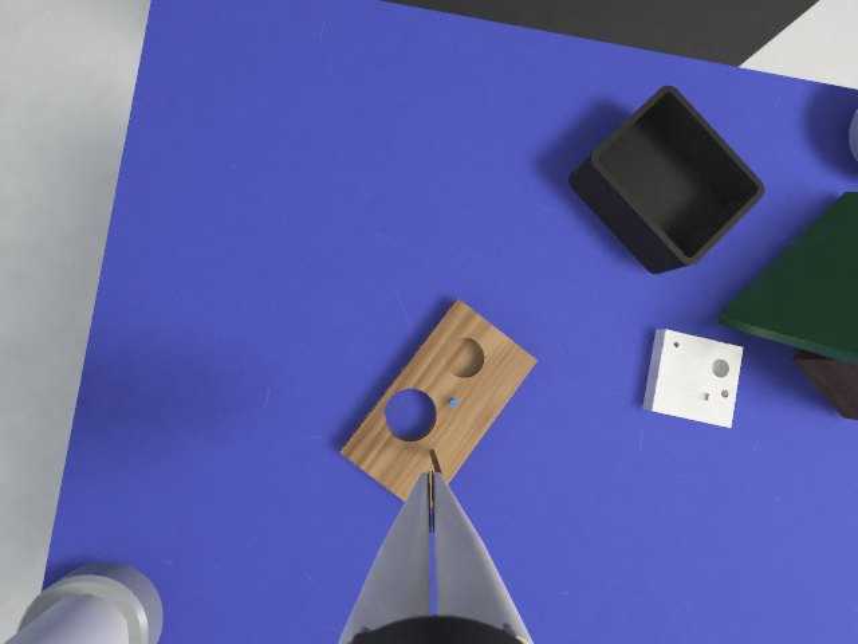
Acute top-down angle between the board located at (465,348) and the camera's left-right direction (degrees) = 52°
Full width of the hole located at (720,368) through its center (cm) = 1.6 cm
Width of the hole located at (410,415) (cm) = 4.2 cm
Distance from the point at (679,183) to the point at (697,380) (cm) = 17.7 cm
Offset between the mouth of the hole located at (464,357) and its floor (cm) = 1.1 cm
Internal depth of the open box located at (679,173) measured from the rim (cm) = 3.5 cm
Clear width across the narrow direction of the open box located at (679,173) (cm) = 8.8 cm
